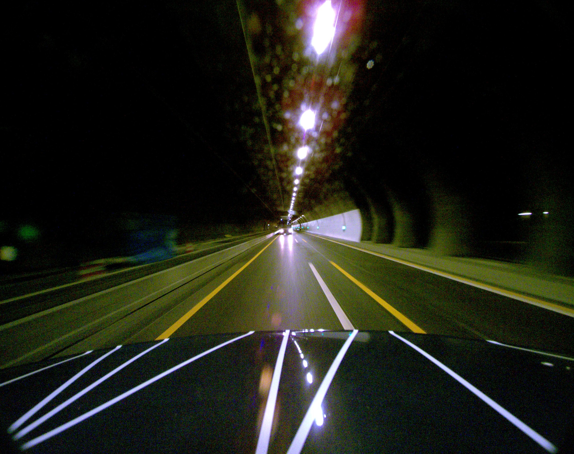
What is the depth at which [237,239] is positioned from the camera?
30.2 m

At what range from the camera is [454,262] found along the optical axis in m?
7.70

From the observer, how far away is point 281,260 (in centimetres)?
1029

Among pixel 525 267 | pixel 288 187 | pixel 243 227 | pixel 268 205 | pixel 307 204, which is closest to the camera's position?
pixel 525 267

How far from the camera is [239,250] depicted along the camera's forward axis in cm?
1203

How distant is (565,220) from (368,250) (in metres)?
8.07

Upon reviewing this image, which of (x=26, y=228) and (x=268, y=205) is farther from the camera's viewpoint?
(x=268, y=205)

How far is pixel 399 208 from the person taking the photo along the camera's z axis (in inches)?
458

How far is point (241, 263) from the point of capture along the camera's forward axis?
958 centimetres

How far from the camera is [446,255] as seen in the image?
8.15 meters

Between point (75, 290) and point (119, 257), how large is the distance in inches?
95.8

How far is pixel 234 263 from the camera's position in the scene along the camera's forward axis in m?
9.47

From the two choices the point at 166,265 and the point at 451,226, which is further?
the point at 166,265

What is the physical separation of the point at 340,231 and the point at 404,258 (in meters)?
15.6

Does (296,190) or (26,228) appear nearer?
(26,228)

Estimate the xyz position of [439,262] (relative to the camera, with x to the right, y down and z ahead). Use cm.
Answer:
(613, 136, 817)

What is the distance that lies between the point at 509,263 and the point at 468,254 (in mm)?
1265

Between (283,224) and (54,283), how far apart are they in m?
38.0

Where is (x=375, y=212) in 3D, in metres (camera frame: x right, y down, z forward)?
(6.46, -1.20, 14.87)

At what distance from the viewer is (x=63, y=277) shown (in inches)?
292

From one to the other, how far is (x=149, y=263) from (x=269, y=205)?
46880mm

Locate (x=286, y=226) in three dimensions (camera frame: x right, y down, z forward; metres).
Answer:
(-0.25, -0.68, 43.95)

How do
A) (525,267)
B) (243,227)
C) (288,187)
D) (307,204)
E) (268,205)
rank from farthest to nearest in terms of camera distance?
(268,205), (243,227), (307,204), (288,187), (525,267)
